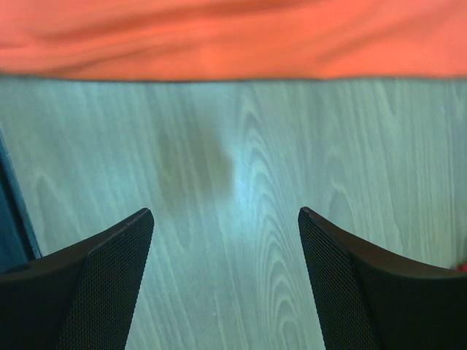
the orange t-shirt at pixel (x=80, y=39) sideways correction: left: 102 millimetres
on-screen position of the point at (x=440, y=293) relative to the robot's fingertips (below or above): below
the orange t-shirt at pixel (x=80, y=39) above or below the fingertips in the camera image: above
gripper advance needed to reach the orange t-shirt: 122 millimetres
